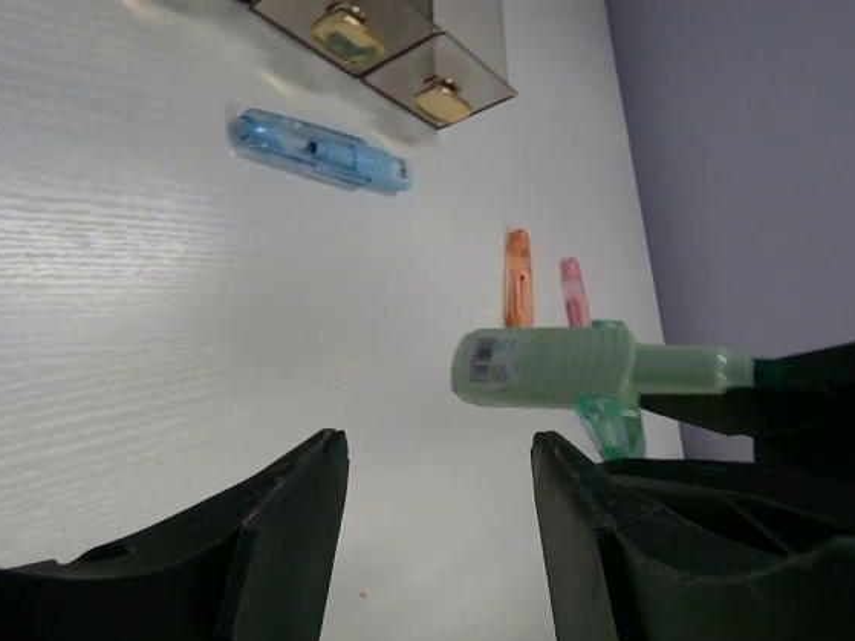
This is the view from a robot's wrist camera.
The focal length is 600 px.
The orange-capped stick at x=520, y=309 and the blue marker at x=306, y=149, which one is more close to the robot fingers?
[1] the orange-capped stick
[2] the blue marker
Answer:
2
